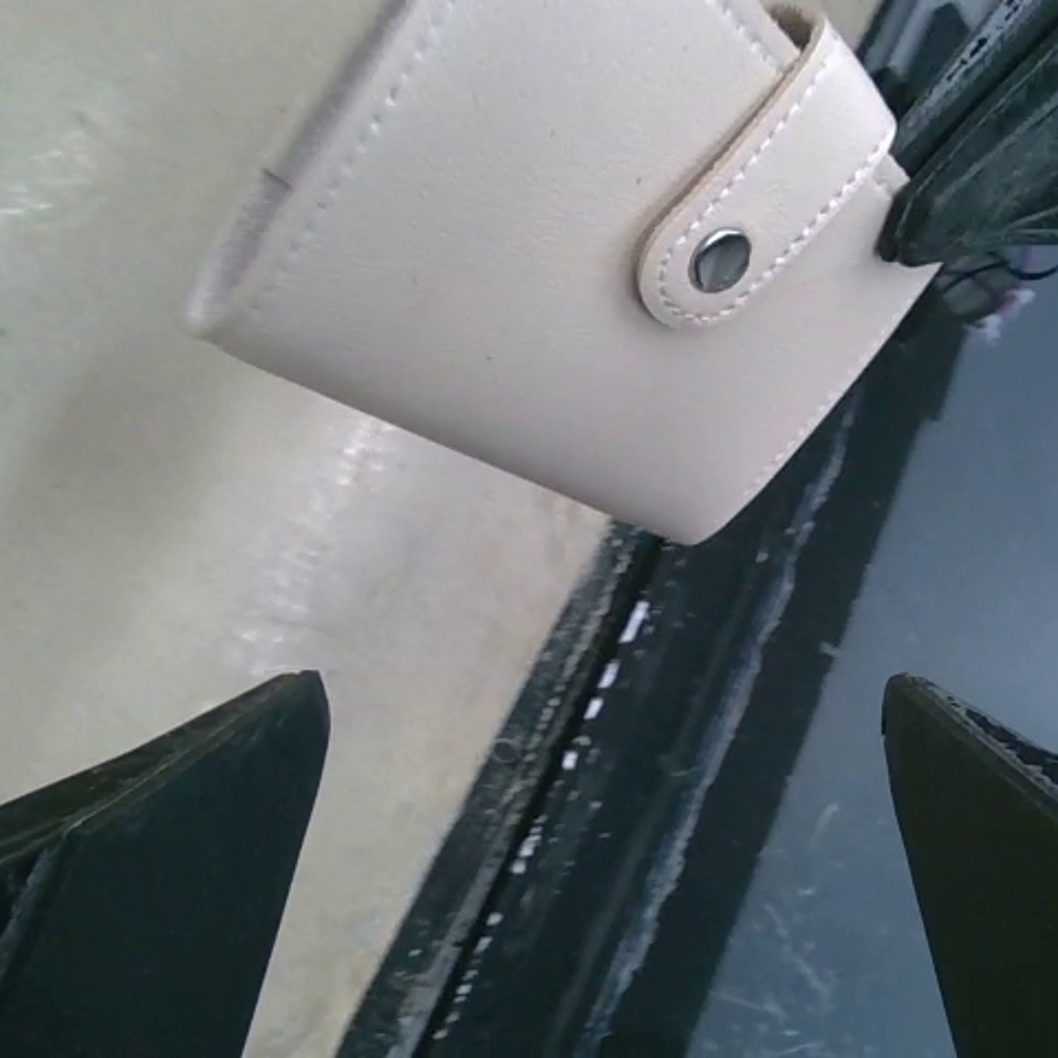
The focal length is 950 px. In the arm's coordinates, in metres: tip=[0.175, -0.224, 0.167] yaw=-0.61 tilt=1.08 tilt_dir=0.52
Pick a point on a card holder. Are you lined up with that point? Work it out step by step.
Card holder: at (547, 258)
Going straight down, the gripper lands at: (264, 655)
Error right in the picture ≈ -0.018 m, after correcting for the viewing angle (in raw pixels, the point is right of the landing spot)
Error up in the picture ≈ 0.062 m
Picture right, in the arm's axes = (cos(yaw), sin(yaw)) = (cos(-0.61), sin(-0.61)) = (0.820, -0.573)
Picture up, in the arm's axes = (-sin(yaw), cos(yaw)) = (0.573, 0.820)
Move = error right × picture right + error up × picture up = -0.018 × (0.820, -0.573) + 0.062 × (0.573, 0.820) = (0.021, 0.061) m
New position = tip + move = (0.175, -0.224) + (0.021, 0.061) = (0.196, -0.163) m
Length of the move = √(0.021² + 0.061²) = 0.065 m
Lined up (within 0.02 m)? 0.065 ≥ 0.02, so no
